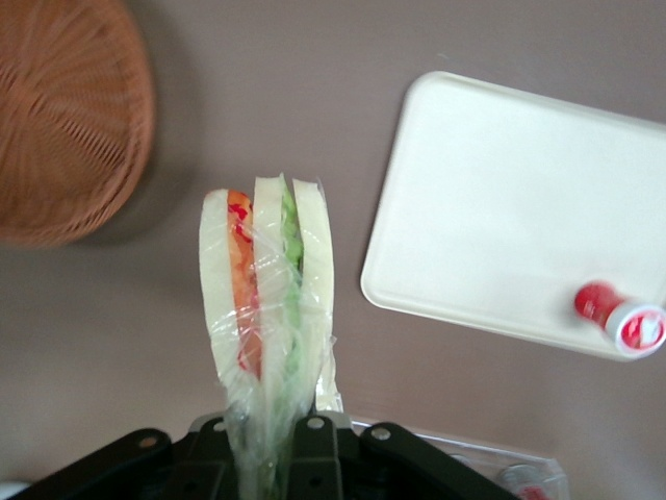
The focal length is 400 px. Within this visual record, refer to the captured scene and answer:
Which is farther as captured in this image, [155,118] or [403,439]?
[155,118]

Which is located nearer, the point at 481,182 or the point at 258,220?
the point at 258,220

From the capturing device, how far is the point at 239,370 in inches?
5.05

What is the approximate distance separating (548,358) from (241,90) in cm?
49.2

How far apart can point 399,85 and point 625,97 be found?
242mm

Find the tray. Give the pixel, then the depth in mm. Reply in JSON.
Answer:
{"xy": [500, 199], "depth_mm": 456}

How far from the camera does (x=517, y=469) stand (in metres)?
0.56

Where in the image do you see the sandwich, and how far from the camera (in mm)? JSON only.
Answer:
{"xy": [269, 302], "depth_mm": 138}

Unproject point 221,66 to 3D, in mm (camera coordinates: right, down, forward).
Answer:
(-120, -197, 419)

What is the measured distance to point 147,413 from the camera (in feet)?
1.78

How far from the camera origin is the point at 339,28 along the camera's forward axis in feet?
1.34

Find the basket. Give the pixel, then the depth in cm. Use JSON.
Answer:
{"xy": [62, 116], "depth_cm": 41.9}

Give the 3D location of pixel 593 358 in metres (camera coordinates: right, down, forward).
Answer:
(0.332, 0.133, 0.516)

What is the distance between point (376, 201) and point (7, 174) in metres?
0.41

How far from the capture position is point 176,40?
0.41 metres

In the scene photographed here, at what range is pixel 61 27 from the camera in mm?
397

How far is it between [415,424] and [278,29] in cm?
50.7

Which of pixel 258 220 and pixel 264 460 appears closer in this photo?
pixel 264 460

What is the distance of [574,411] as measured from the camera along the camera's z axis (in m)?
0.54

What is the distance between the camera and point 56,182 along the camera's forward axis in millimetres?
438
